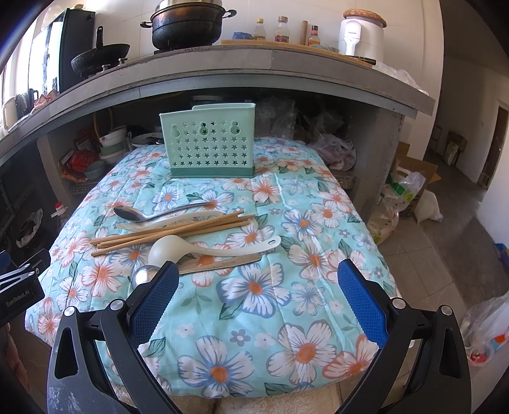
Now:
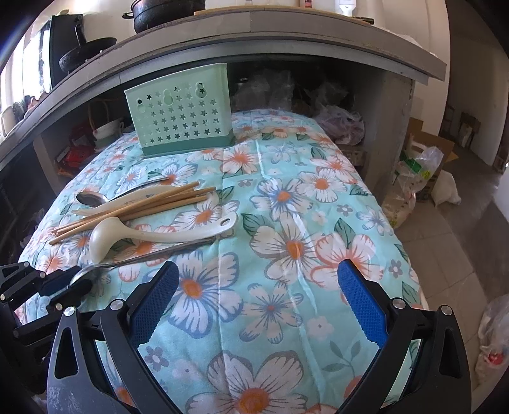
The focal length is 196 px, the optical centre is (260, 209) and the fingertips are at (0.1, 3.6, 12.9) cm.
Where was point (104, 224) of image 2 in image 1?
[167, 241]
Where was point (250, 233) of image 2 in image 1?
[286, 249]
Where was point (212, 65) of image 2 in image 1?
[248, 108]
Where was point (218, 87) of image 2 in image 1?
[250, 126]
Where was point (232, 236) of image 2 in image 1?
[275, 252]
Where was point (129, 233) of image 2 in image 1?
[194, 249]
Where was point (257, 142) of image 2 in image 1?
[276, 175]
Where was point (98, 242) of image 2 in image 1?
[165, 256]
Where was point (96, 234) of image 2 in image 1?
[160, 249]
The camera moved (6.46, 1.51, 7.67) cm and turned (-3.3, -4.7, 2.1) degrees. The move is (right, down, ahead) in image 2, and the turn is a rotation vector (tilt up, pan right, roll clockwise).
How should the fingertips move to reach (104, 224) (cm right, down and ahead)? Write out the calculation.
Same point in image 1: (167, 241)
Lens distortion: too large to triangulate
Depth by eye ~ 15.2 cm
Right of the camera ~ -15.8 cm
Down from the camera ~ 1.5 cm
From the fingertips = (right, down, depth) - fingertips = (-15.8, 1.5, 15.2) - (0.1, 3.6, 12.9) = (-15.9, -2.1, 2.3) cm
Between the fingers? no
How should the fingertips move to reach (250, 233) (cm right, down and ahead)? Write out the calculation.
Same point in image 1: (286, 249)
Lens distortion: small
Corrected for the turn = (286, 249) rotated by (3.3, 4.7, -2.1) degrees = (303, 237)
Parallax in x = 303 - 250 = 53 px
Pixels from centre = 303 - 260 = 43 px
Depth = (focal length * move right - pixels from centre * move ahead) / parallax = (196 * 6.46 - 43 * 7.67) / 53 = (1266.16 - 329.81) / 53 = 936.35 / 53 = 17.7 cm
Right of the camera = (x - centre x) * depth / focal length = (250 - 260) * 17.7 / 196 = -0.9 cm
Down from the camera = (y - centre y) * depth / focal length = (233 - 209) * 17.7 / 196 = 2.2 cm
From the fingertips = (right, down, depth) - fingertips = (-0.9, 2.2, 17.7) - (0.1, 3.6, 12.9) = (-1.0, -1.4, 4.8) cm
Between the fingers? no
